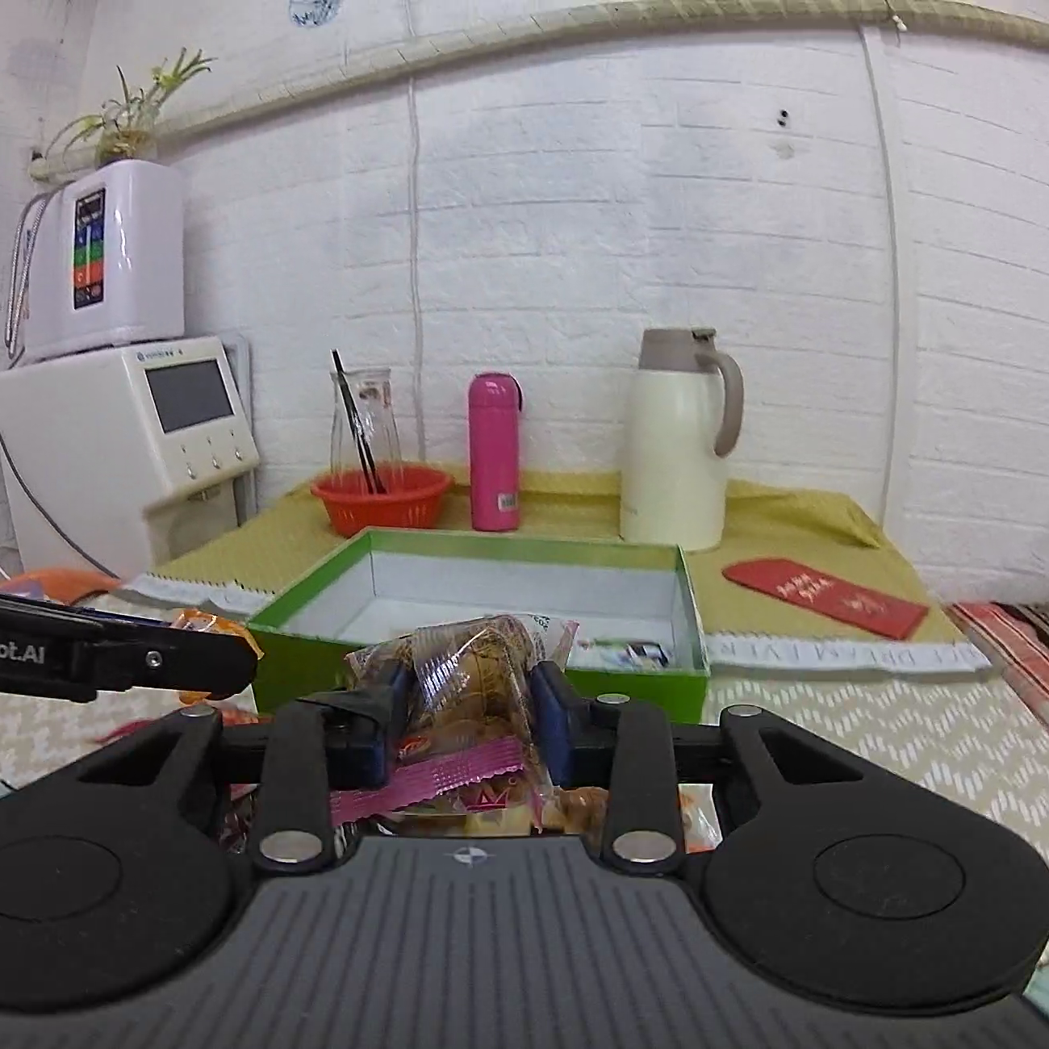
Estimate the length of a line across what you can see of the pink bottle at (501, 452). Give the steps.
Real span: about 6.2 cm
Opposite edges: (470, 452), (519, 452)
Apparent span = 519 - 470 = 49 px
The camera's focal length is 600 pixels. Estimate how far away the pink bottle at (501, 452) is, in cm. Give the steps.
Distance = focal length * real span / apparent span = 600 * 6.2 / 49 = 75.9 cm
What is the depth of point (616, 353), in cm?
76.2
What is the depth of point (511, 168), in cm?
72.5
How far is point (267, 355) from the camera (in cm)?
90.3
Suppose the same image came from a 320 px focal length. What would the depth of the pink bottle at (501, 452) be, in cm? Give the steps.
Distance = focal length * real span / apparent span = 320 * 6.2 / 49 = 40.5 cm
